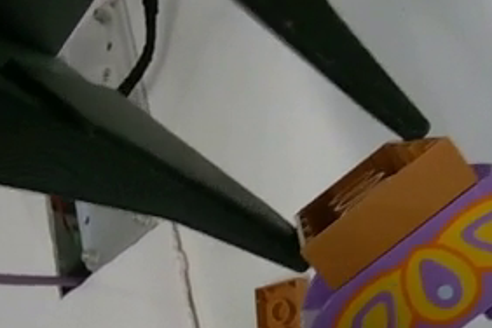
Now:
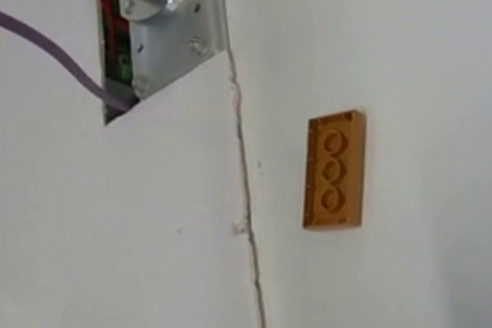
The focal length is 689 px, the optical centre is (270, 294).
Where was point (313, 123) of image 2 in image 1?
[259, 292]
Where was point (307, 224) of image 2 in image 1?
out of view
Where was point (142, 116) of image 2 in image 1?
[94, 288]
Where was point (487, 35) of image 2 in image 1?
hidden
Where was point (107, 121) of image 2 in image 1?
[62, 296]
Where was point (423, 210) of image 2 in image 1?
out of view
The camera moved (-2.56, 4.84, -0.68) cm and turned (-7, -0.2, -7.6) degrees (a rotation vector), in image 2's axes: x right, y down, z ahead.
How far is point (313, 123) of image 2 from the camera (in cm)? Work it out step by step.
Match in image 1: (259, 292)
Lens distortion: small
Without the rotation = (259, 292) rotated by (7, 0.2, 7.6) degrees = (267, 206)
Parallax in y = 206 - 123 = 83 px
Pixels from centre = 206 - 294 = -88 px
Depth = (focal length * move down - pixels from centre * move ahead) / parallax = (689 * 4.84 - (-88) * (-0.68)) / 83 = (3334.76 - 59.84) / 83 = 3274.92 / 83 = 39.5 cm
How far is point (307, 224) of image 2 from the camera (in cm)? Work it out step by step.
Match in image 1: out of view, so can't triangulate
Estimated depth ~ 38.5 cm
